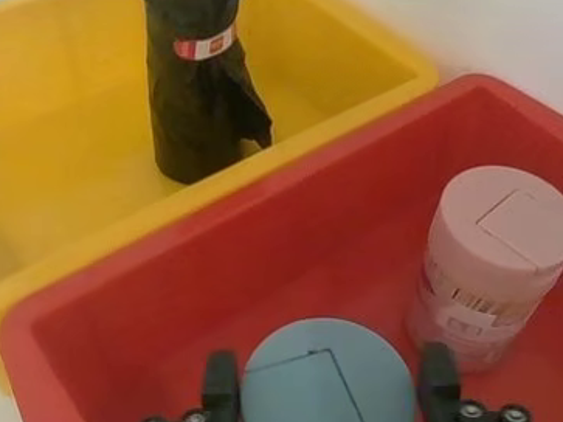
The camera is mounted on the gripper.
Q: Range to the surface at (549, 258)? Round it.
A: Somewhere near 0.20m.
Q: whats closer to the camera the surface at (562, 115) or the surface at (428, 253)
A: I'd say the surface at (428, 253).
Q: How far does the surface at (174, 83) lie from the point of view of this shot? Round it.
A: 0.28m or so.
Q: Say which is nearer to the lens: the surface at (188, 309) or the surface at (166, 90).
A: The surface at (188, 309), it seems.
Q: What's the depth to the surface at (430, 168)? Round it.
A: 0.30m.
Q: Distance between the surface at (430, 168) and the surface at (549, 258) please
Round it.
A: Just about 0.11m.
